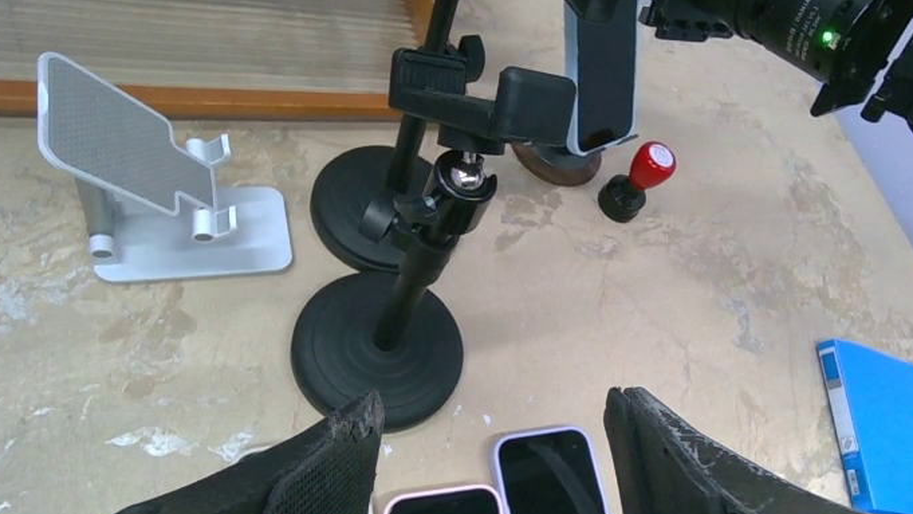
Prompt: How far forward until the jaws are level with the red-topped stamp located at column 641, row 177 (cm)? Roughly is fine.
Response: 33 cm

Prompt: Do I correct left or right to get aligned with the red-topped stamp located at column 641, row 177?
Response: right

